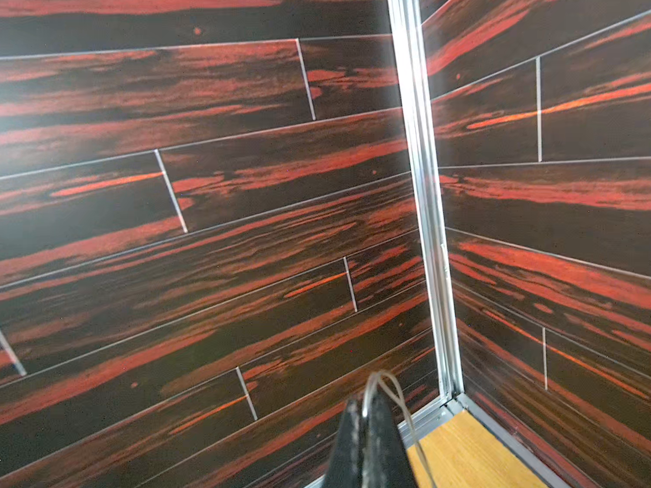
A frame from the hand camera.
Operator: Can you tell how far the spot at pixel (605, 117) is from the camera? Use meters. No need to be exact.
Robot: Roughly 0.27 meters
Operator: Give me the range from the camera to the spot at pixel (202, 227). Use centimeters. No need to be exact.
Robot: Roughly 47 centimeters
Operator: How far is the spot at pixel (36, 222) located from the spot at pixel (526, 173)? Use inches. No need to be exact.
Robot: Roughly 25 inches
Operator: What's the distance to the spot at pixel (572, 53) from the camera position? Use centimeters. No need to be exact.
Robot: Roughly 28 centimeters
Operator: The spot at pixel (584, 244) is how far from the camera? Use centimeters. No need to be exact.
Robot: Roughly 32 centimeters
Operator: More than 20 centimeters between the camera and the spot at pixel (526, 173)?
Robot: Yes
